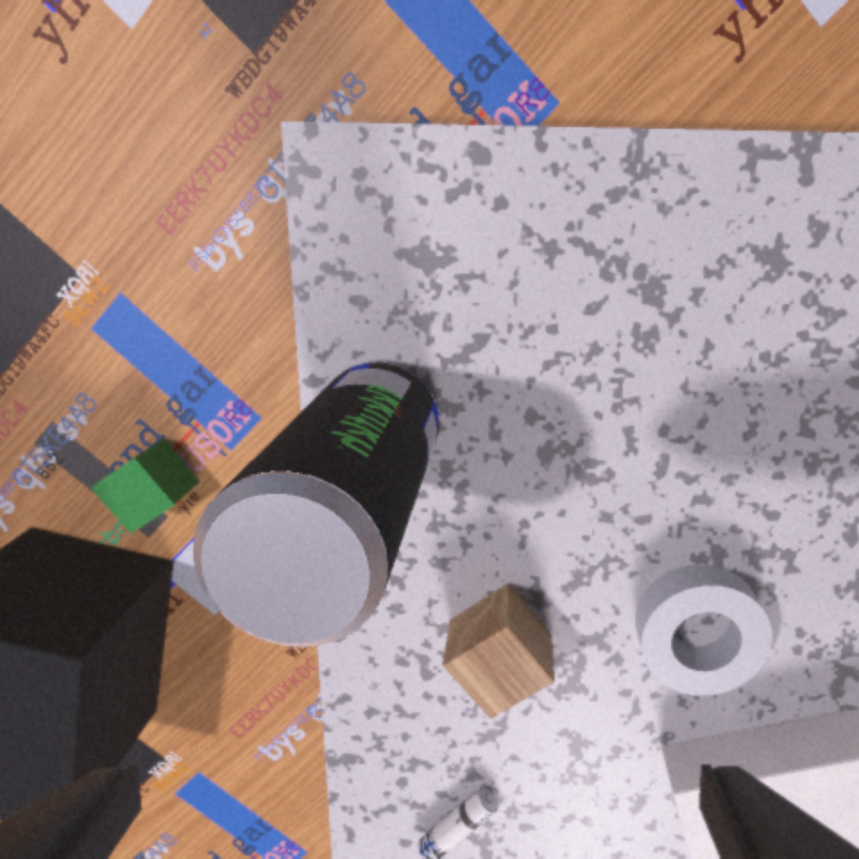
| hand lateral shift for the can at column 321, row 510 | Left 3.3 cm. |
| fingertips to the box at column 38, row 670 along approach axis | 16.1 cm. |
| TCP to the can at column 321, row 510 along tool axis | 8.3 cm. |
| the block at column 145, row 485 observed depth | 30.2 cm. |
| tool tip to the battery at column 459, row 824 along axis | 23.6 cm. |
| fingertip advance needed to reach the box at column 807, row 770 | 20.3 cm. |
